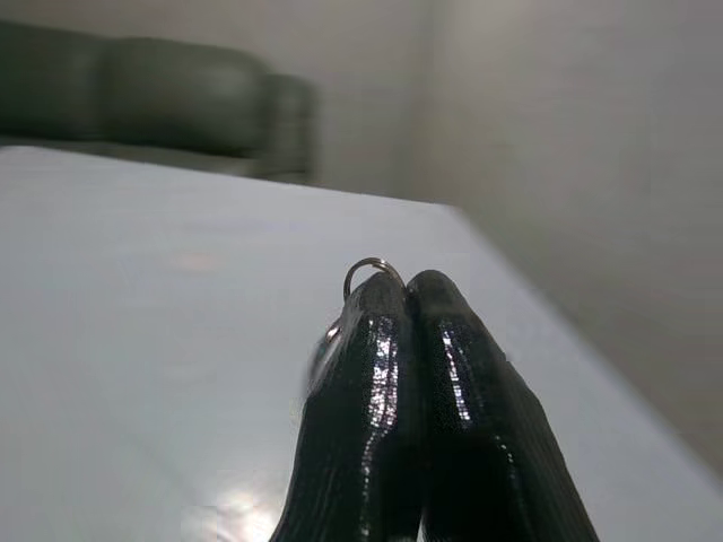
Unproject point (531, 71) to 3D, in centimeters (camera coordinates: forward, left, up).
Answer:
(84.0, -31.6, 35.4)

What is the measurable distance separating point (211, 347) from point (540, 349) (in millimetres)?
268

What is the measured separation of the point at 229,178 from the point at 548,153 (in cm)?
58.2

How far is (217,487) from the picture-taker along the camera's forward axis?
22.1 cm

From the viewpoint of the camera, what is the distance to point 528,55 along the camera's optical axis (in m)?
0.856

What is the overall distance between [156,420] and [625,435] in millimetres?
297

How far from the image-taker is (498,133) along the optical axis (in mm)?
930

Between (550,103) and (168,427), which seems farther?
(550,103)

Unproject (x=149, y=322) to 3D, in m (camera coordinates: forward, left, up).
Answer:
(0.356, 0.162, -0.045)

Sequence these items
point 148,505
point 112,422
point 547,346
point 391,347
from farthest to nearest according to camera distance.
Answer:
point 547,346 > point 112,422 > point 148,505 > point 391,347

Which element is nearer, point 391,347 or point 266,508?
point 391,347

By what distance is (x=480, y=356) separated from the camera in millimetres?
68

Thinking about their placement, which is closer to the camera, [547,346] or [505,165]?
[547,346]

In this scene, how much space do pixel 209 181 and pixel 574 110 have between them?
66.3cm

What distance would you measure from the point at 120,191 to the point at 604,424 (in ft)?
2.654

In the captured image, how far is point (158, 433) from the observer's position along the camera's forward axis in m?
0.249

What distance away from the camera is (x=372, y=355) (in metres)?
0.067

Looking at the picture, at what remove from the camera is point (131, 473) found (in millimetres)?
222

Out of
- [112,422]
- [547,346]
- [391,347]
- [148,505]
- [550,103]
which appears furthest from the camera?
[550,103]

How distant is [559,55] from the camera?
2.617 ft

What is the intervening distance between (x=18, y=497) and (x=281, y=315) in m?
0.210

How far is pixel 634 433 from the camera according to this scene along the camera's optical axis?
309mm

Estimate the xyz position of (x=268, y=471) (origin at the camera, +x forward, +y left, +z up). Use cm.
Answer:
(23.3, 4.6, -10.5)
